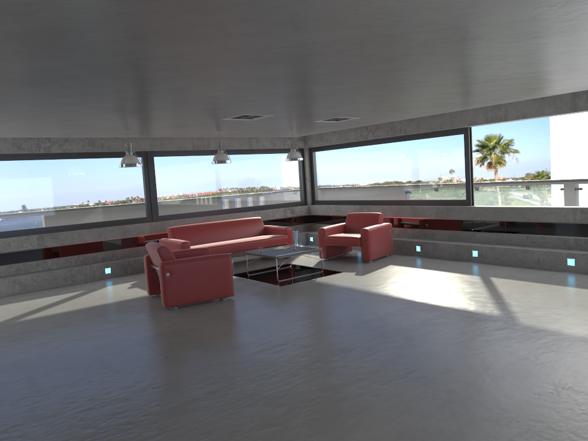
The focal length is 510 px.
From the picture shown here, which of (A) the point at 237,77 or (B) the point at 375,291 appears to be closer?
(A) the point at 237,77

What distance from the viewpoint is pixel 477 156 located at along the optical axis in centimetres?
2476

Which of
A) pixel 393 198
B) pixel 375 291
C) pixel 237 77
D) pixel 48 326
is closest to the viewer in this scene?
pixel 237 77

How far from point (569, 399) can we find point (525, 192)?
840cm

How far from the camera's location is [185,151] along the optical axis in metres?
11.2

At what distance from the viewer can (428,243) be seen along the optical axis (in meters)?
9.96

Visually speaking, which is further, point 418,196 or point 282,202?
point 282,202

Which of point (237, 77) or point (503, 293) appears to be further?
point (503, 293)

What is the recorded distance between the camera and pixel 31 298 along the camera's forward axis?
845 cm

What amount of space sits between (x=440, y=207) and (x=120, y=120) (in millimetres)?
6244

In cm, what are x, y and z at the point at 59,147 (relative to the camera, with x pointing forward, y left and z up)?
(955, 440, 137)

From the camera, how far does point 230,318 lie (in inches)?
253

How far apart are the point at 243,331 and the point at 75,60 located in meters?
3.45

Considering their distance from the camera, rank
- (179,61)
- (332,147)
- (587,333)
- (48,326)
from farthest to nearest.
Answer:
(332,147), (48,326), (587,333), (179,61)

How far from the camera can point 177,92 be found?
5.10m

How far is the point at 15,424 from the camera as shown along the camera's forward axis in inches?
152

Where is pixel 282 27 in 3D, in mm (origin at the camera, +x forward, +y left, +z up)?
(3107, 72, 1179)

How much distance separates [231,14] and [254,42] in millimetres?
613

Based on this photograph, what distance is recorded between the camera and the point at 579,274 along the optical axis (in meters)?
7.68

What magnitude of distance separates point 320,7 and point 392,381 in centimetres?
294

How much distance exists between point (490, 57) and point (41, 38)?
11.3ft

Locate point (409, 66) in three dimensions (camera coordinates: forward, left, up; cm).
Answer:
(454, -103, 137)

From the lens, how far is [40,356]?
5.40m
